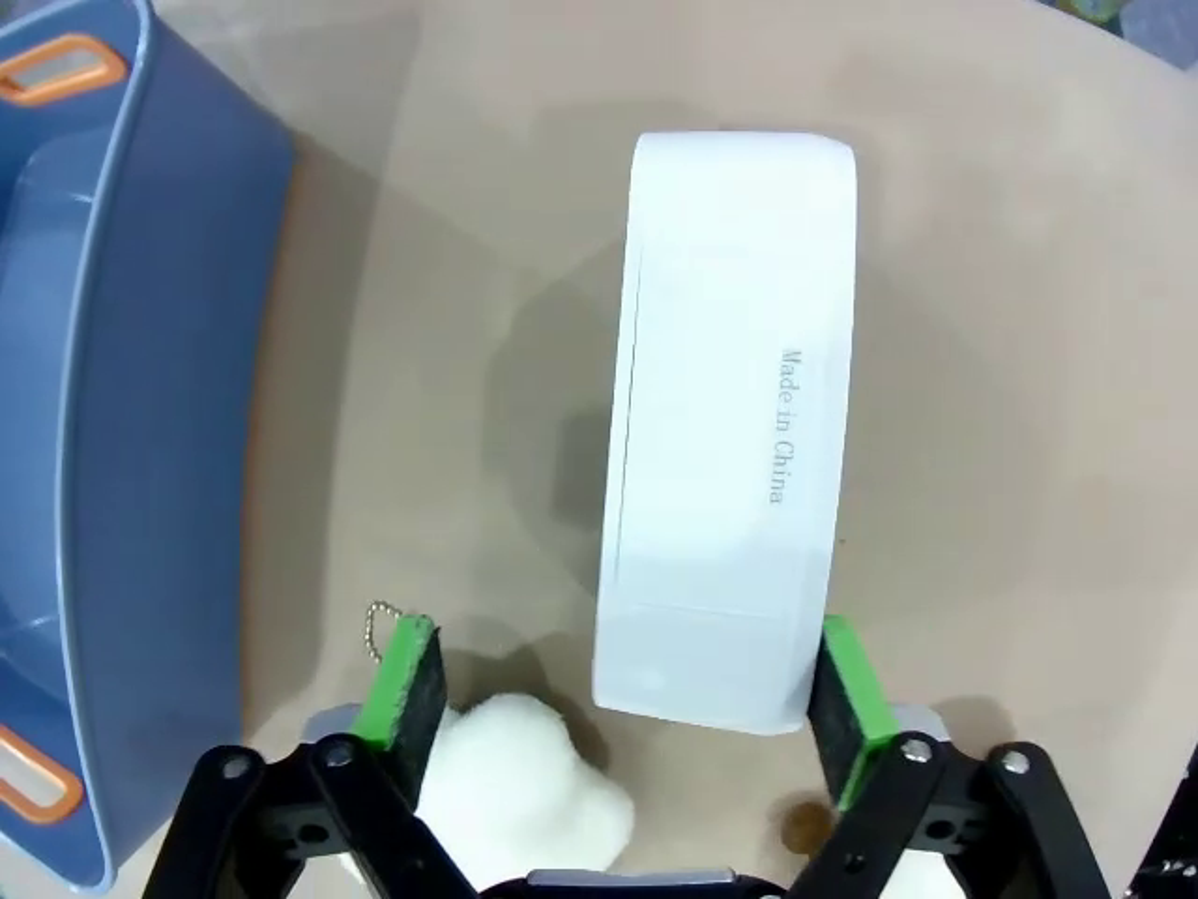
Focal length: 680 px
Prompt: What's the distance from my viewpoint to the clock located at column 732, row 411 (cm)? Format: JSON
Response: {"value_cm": 12.9}

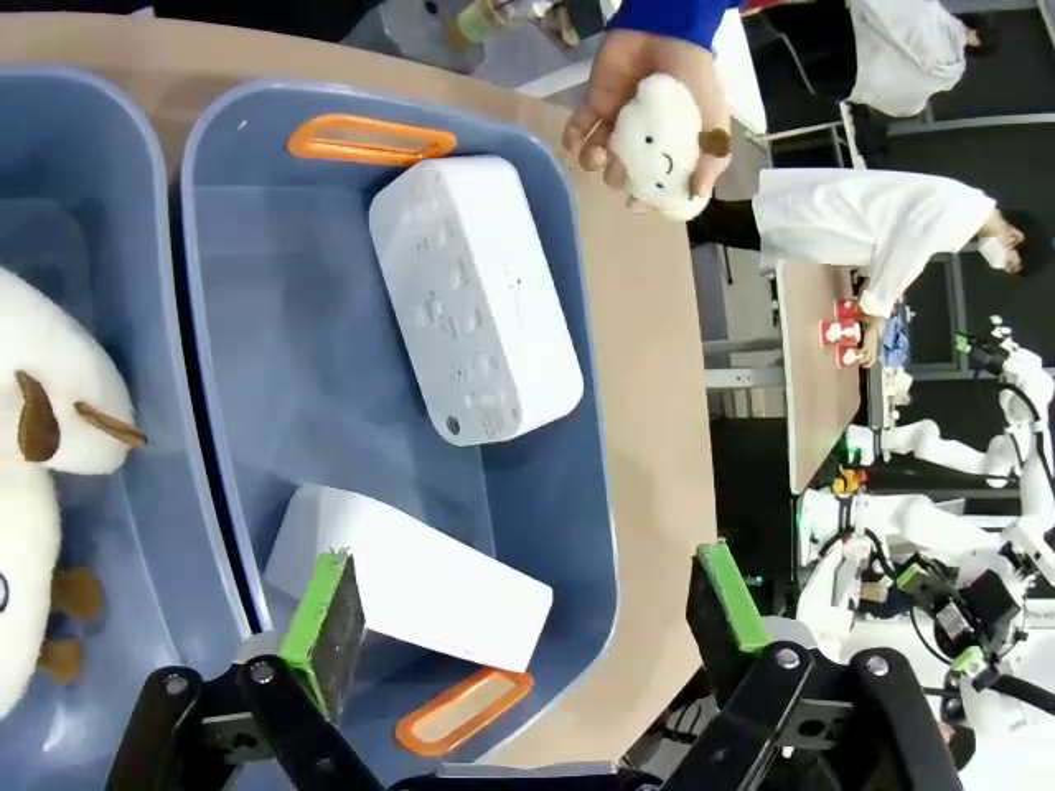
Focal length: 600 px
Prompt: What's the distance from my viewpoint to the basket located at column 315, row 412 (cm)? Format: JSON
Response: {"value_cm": 27.8}

